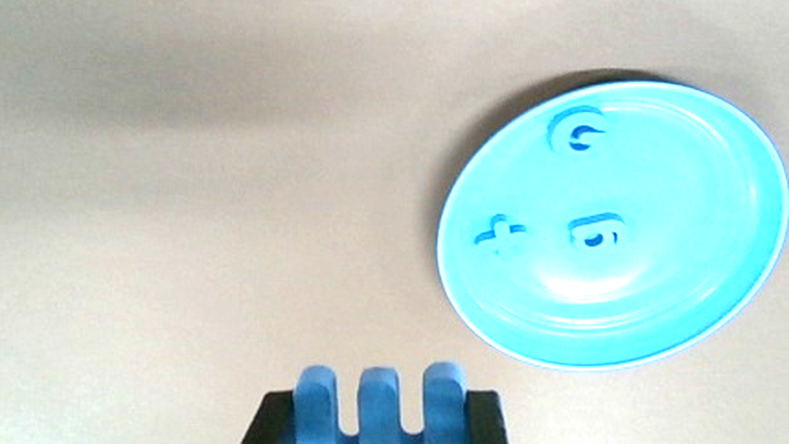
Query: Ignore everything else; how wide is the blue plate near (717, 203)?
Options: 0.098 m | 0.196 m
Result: 0.196 m
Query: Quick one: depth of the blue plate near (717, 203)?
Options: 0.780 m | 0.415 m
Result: 0.415 m
